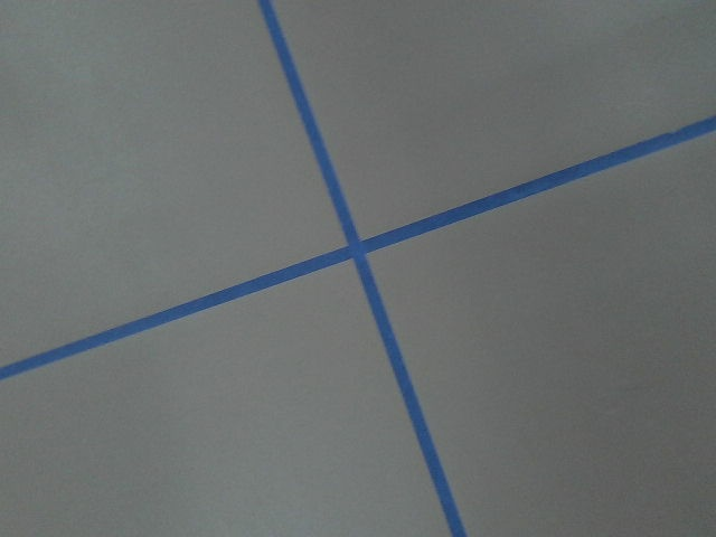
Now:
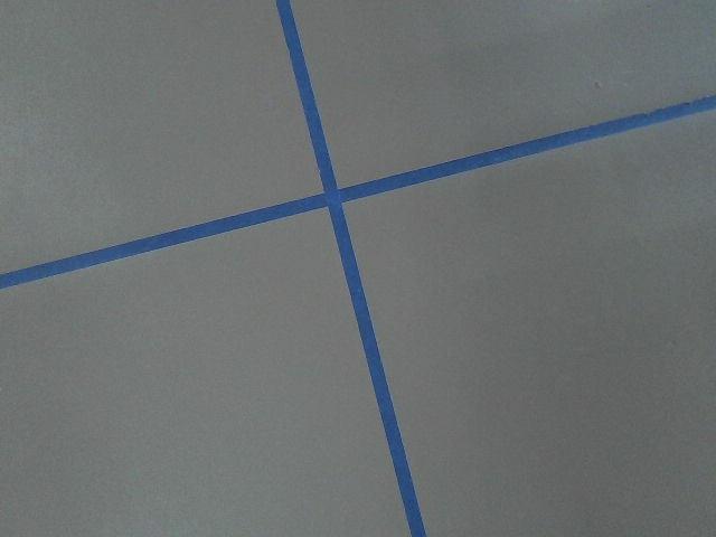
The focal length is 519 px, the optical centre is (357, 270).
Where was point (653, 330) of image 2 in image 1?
out of view
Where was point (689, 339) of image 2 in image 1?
out of view
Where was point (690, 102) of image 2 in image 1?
out of view
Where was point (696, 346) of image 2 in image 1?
out of view
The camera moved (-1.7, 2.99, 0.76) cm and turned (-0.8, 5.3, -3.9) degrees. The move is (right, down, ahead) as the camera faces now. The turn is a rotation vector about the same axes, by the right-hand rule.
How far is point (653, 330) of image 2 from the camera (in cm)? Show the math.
Same point in image 1: out of view, so can't triangulate
Depth by eye ~ 37.2 cm
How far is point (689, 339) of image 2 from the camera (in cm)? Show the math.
Same point in image 1: out of view, so can't triangulate
Depth by eye ~ 37.2 cm
